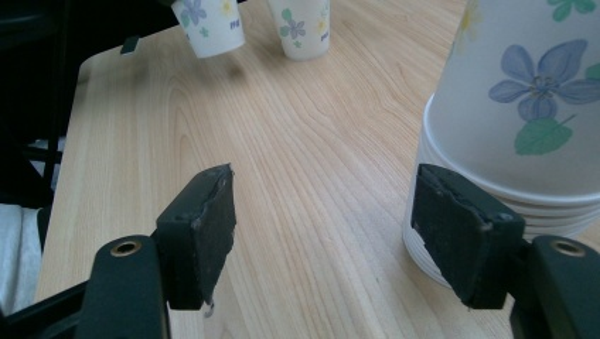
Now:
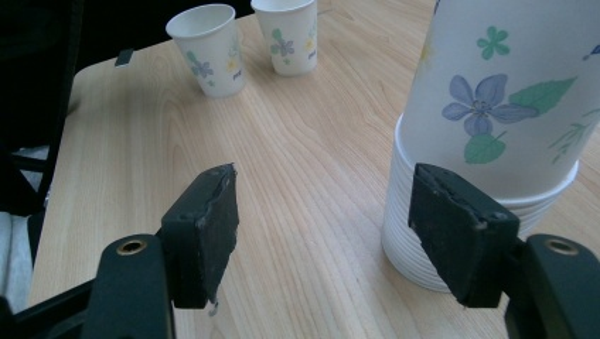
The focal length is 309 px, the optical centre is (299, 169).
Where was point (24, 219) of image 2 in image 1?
[35, 212]
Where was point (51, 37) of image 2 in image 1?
[52, 23]
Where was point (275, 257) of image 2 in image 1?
[288, 254]
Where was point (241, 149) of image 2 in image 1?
[250, 138]
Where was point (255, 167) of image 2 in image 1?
[265, 157]
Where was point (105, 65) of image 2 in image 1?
[110, 53]
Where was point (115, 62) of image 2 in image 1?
[120, 50]
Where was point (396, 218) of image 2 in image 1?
hidden
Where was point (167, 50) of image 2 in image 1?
[173, 36]
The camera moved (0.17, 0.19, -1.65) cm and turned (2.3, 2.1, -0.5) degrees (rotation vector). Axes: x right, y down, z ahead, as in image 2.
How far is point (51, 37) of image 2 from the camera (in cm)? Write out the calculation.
In image 1: (52, 23)
Lens distortion: small
Corrected for the turn = (52, 23) rotated by (-2.3, -2.1, 0.5) degrees = (39, 32)
Shift in x = 39 - 51 = -12 px
Pixels from centre = 39 - 299 = -260 px
Depth = (focal length * move right - pixels from centre * move ahead) / shift = (309 * 0.17 - (-260) * (-1.65)) / (-12) = (52.53 - 429) / (-12) = -376.47 / (-12) = 31.4 cm
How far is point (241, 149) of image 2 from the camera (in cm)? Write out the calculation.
In image 1: (250, 138)
Lens distortion: small
Corrected for the turn = (250, 138) rotated by (-2.3, -2.1, 0.5) degrees = (239, 150)
Shift in x = 239 - 241 = -2 px, too small to triangulate
Depth: about 29.4 cm
